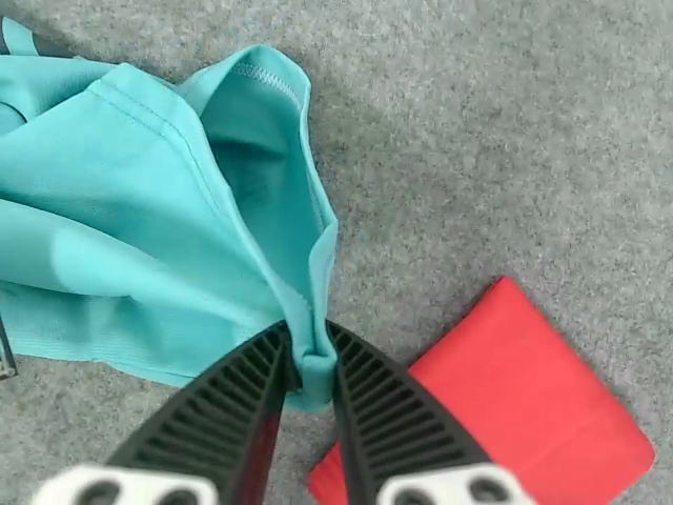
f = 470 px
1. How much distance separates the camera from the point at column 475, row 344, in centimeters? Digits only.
27.6
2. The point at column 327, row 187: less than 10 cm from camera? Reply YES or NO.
NO.
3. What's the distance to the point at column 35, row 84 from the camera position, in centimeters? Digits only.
20.0
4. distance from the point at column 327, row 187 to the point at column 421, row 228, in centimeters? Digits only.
6.1
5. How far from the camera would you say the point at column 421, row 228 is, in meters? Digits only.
0.282
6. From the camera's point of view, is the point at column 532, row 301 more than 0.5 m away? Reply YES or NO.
NO.
